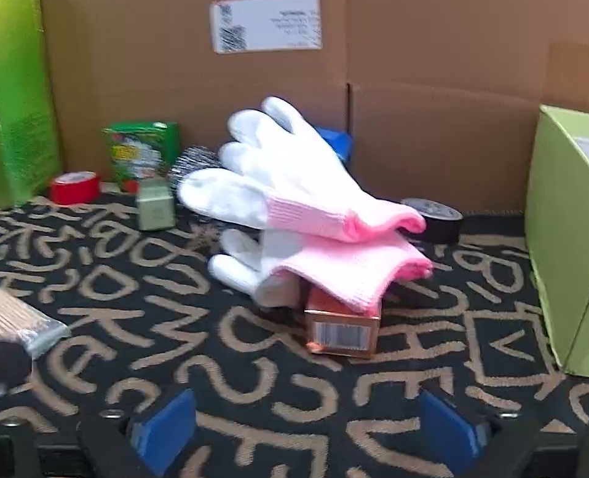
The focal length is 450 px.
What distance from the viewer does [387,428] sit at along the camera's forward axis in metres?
0.164

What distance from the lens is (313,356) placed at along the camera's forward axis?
201 mm

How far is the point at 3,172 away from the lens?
0.339 metres

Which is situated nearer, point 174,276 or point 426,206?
point 174,276

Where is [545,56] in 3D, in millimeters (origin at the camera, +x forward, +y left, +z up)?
(262, -170, 130)

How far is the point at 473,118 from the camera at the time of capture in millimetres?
299

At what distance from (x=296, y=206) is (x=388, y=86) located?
144mm

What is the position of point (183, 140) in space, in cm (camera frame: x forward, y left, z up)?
(36.4, 9.1, 8.3)

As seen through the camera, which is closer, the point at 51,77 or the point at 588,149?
the point at 588,149

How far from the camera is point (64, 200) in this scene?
1.173 feet

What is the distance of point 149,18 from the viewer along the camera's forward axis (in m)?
0.317

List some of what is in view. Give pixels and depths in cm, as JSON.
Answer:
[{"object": "copper carton", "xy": [343, 329], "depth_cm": 19.2}]

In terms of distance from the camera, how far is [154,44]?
0.326 m

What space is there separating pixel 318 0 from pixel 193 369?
0.248m

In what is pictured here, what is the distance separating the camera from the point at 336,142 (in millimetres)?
311

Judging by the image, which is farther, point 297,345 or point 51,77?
point 51,77

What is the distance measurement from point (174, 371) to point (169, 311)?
4.5 cm

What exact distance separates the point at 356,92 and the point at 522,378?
220 millimetres
